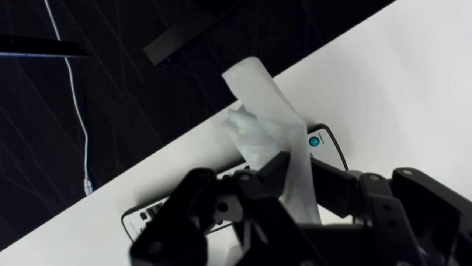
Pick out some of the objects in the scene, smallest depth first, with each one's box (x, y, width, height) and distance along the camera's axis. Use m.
- white remote control: [121, 124, 226, 118]; 0.214 m
- white usb cable: [45, 0, 49, 195]; 1.187 m

